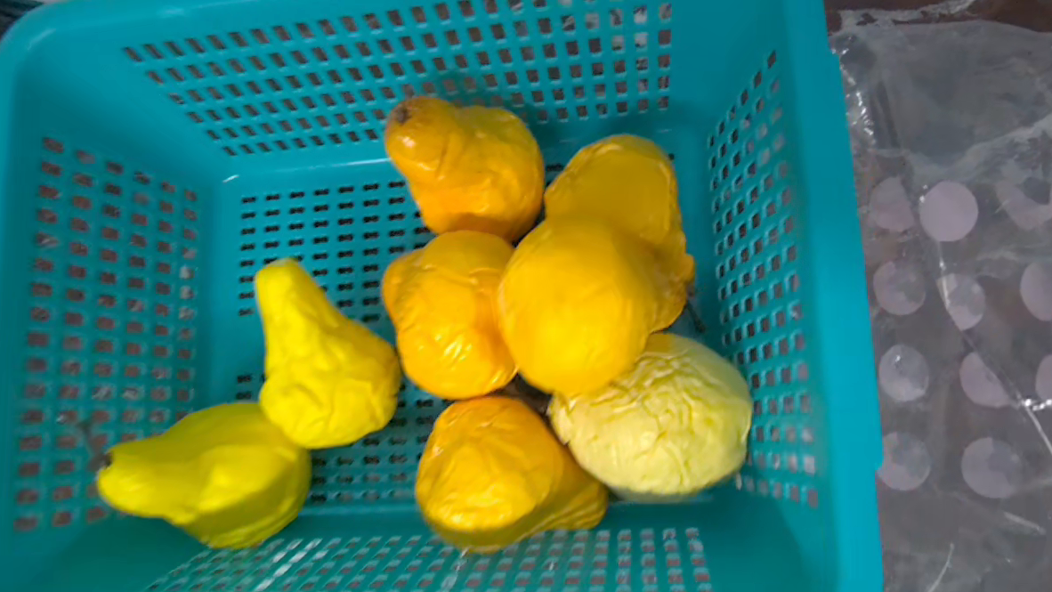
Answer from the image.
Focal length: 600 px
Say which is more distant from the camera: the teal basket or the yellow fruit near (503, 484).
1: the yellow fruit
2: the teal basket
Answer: 2
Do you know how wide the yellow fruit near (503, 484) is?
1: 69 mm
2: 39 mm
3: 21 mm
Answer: 1
